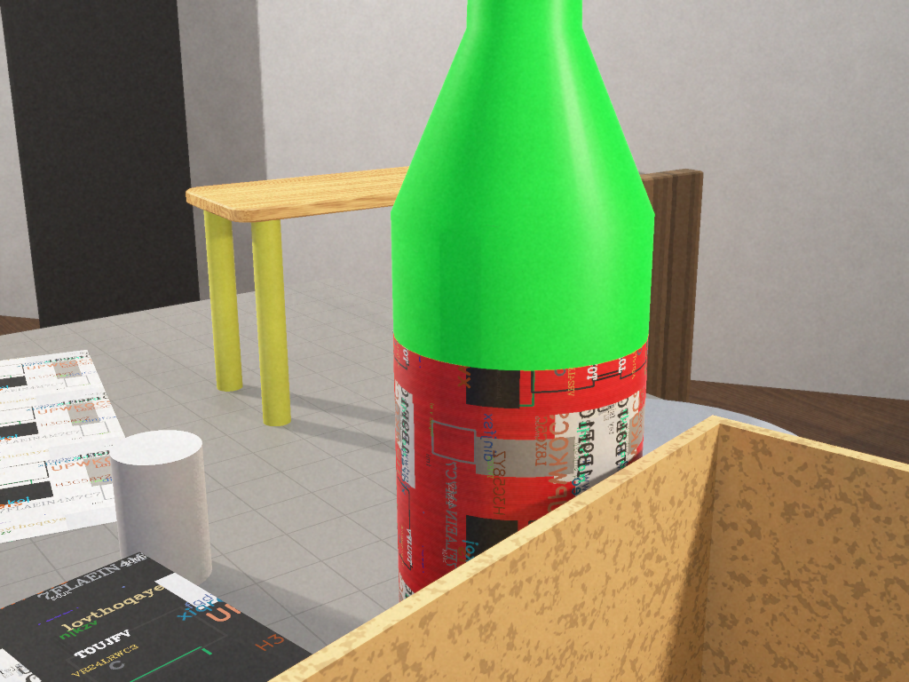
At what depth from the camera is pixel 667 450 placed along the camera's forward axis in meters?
0.313

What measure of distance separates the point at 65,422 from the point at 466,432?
43.7cm

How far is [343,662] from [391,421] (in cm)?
44.6

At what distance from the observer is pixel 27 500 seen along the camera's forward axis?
1.829ft

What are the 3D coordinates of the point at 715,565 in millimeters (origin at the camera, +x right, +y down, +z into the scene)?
(83, 72, 346)

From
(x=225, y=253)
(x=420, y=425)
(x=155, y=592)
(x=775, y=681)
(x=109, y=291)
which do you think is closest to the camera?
(x=420, y=425)

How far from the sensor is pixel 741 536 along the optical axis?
337 millimetres

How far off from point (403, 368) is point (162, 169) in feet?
10.169

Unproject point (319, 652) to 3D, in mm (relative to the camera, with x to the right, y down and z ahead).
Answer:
(-27, 62, 216)

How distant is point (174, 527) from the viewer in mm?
461

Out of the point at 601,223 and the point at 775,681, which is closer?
the point at 601,223

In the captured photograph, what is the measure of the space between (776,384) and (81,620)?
10.774 ft

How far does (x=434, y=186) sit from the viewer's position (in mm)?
290

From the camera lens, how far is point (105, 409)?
682mm

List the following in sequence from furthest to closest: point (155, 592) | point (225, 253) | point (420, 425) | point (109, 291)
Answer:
point (109, 291) > point (225, 253) > point (155, 592) > point (420, 425)

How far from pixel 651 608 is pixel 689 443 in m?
0.050

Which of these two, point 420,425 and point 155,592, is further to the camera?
point 155,592

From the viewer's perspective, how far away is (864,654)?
0.319 m

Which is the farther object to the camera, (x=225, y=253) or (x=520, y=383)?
(x=225, y=253)

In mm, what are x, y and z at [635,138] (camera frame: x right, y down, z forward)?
(561, -630, 3360)

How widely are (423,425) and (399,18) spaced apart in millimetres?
3344

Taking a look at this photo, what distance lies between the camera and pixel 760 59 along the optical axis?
3.186m

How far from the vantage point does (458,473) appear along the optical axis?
30.3 cm
